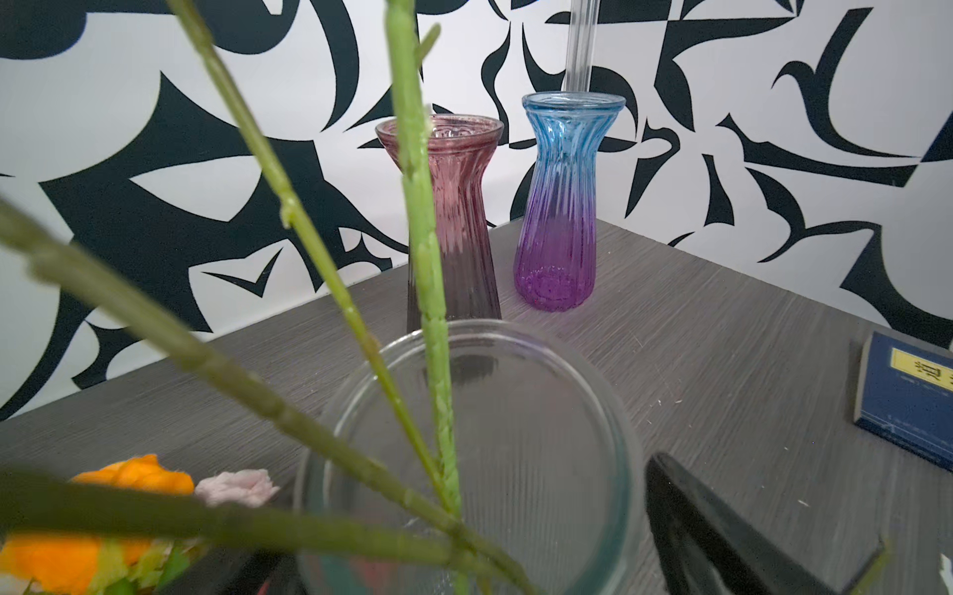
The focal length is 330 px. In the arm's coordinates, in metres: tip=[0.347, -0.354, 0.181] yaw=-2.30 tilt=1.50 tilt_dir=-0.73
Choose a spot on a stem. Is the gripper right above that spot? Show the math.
Stem: pixel (309, 534)
Where the gripper would land: below the image
Gap right in the image ≈ -0.032 m
Gap up in the image ≈ -0.024 m (as if seen from straight overhead; perspective puts the point's pixel above the landing spot)
Image right, in the arm's axes = (cos(yaw), sin(yaw)) = (cos(-2.30), sin(-2.30)) = (-0.666, -0.746)
Image up, in the arm's axes = (-sin(yaw), cos(yaw)) = (0.746, -0.666)
Move = gap right × image right + gap up × image up = -0.032 × (-0.666, -0.746) + (-0.024) × (0.746, -0.666) = (0.003, 0.040) m
Goal = tip + move = (0.347, -0.354) + (0.003, 0.040) = (0.350, -0.314) m
Distance to move = √(0.003² + 0.040²) = 0.040 m
Lined up (within 0.02 m)? 0.040 ≥ 0.02, so no
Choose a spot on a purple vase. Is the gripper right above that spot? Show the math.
Purple vase: pixel (464, 137)
Where the gripper would land: below the image
Gap right in the image ≈ -0.014 m
Gap up in the image ≈ 0.191 m
Image right, in the arm's axes = (cos(yaw), sin(yaw)) = (cos(-2.30), sin(-2.30)) = (-0.666, -0.746)
Image up, in the arm's axes = (-sin(yaw), cos(yaw)) = (0.746, -0.666)
Move = gap right × image right + gap up × image up = -0.014 × (-0.666, -0.746) + 0.191 × (0.746, -0.666) = (0.152, -0.117) m
Goal = tip + move = (0.347, -0.354) + (0.152, -0.117) = (0.499, -0.471) m
Distance to move = √(0.152² + (-0.117)²) = 0.192 m
Lined up (within 0.02 m)? 0.192 ≥ 0.02, so no
